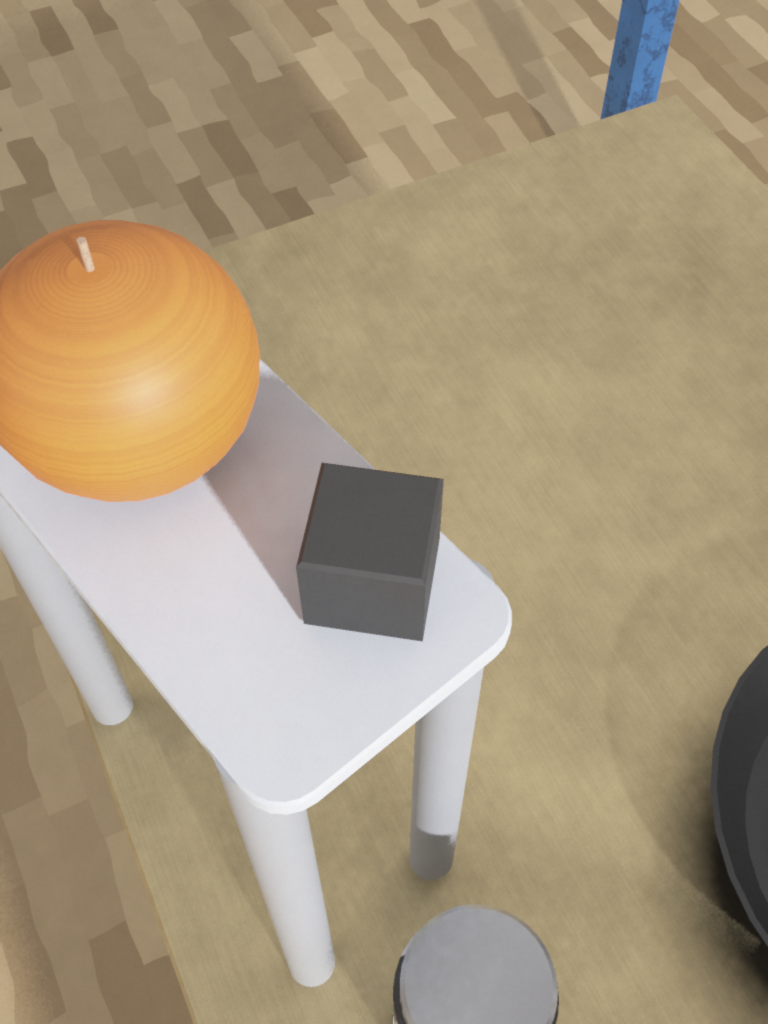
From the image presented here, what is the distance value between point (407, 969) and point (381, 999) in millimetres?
101

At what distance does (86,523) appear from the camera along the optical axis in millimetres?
352

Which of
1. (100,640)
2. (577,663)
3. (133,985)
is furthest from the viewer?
(133,985)

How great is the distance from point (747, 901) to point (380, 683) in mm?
284

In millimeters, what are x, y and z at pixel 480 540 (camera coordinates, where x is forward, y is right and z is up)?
(673, 57, -17)

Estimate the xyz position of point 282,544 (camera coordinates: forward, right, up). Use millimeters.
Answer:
(348, -31, -10)

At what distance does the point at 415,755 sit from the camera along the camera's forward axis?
17.53 inches

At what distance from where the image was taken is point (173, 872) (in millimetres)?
568

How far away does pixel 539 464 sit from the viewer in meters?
0.70

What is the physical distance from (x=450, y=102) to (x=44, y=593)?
184.5 cm

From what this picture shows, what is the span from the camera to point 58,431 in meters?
0.30

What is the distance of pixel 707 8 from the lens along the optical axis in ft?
7.50

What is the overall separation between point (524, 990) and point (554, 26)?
2.17 meters

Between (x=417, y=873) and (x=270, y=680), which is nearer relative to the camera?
(x=270, y=680)

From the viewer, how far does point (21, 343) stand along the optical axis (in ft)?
0.99

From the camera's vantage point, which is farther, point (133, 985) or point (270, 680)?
point (133, 985)

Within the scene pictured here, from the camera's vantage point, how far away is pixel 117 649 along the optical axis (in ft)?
2.08

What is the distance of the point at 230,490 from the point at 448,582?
0.08 meters

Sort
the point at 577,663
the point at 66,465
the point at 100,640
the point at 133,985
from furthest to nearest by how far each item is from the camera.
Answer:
the point at 133,985 → the point at 577,663 → the point at 100,640 → the point at 66,465

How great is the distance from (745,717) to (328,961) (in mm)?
241

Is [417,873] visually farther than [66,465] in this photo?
Yes

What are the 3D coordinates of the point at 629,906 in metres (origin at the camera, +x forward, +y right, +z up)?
(0.558, 0.121, -0.194)

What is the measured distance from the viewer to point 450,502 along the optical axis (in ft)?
2.26
